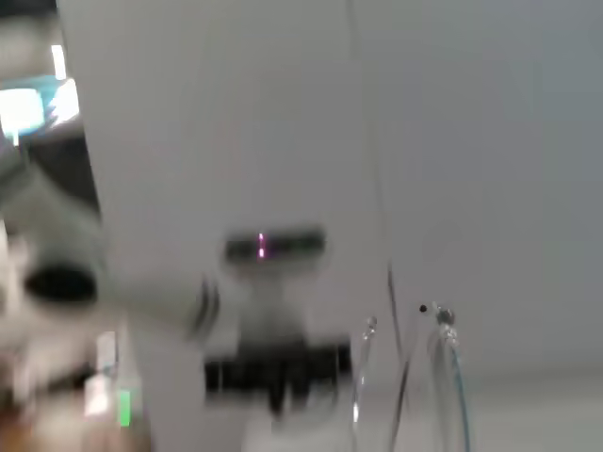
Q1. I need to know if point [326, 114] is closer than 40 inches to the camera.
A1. Yep.

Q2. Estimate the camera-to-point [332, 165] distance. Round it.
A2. About 30 inches from the camera.

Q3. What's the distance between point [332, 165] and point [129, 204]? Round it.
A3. Around 11 inches.

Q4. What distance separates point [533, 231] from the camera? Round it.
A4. It's 29 inches away.

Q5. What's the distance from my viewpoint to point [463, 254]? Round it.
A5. It's about 30 inches away.

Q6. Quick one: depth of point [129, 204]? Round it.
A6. Around 32 inches.

